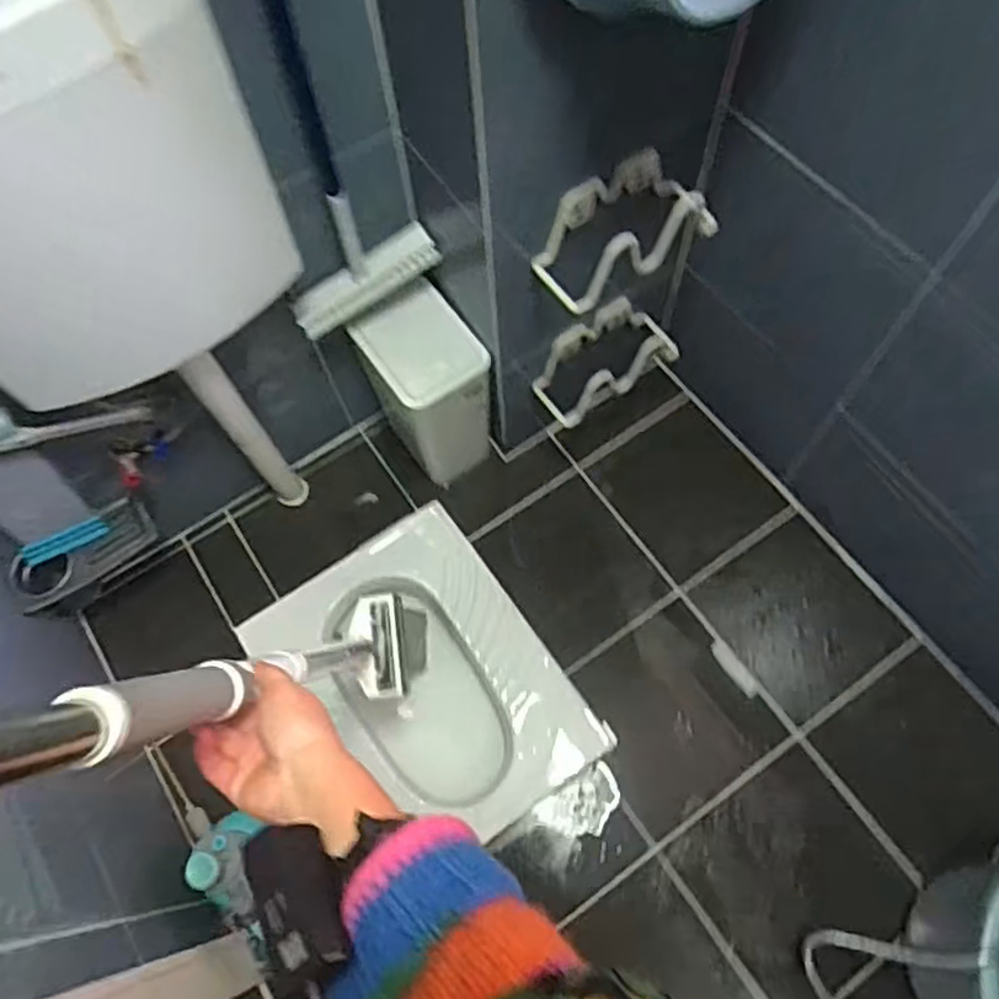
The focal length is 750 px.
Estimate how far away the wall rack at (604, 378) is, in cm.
127.5
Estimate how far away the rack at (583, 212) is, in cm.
97.1
